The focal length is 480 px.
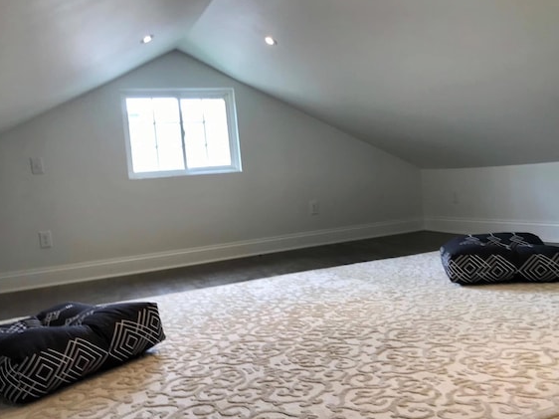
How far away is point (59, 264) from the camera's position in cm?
431

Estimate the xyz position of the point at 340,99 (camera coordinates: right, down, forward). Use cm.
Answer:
(58, -104, 452)

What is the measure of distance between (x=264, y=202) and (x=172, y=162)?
1.02 meters

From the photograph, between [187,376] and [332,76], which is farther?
[332,76]

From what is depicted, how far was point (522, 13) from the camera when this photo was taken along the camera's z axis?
253cm

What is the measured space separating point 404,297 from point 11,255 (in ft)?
10.9

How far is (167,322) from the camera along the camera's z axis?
2.73 metres

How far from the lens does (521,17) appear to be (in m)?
2.56

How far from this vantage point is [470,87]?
346cm

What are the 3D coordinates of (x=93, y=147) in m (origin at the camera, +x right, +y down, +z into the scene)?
(-1.69, -0.56, 4.41)

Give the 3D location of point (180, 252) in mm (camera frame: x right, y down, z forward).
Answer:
(-968, 419, 4712)

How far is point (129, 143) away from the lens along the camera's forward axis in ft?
15.1

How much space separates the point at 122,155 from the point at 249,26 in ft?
5.66

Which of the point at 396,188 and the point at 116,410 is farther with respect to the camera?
the point at 396,188

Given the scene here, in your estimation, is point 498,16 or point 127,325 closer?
point 127,325

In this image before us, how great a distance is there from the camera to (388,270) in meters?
3.61

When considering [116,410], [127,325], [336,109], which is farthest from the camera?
[336,109]

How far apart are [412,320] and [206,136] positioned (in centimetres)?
322

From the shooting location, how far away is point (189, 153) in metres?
4.88

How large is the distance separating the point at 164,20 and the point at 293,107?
1.97 m

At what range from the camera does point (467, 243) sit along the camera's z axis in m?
3.13

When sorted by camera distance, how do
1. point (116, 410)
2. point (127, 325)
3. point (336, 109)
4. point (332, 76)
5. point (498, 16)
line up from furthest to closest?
point (336, 109), point (332, 76), point (498, 16), point (127, 325), point (116, 410)

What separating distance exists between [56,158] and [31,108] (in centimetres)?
60
